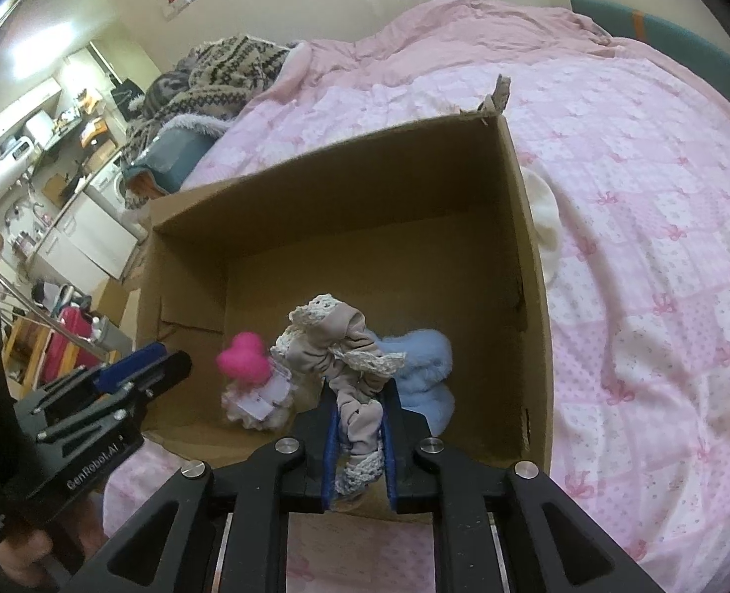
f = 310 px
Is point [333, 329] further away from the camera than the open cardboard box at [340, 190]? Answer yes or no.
no
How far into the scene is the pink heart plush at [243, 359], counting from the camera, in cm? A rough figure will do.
roughly 22 centimeters
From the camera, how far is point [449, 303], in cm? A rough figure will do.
roughly 21 centimeters
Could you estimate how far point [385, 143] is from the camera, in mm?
roughly 147 millimeters
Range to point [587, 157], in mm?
roughly 270 millimeters
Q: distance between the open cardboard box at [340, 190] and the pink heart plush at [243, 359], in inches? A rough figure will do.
roughly 6 inches
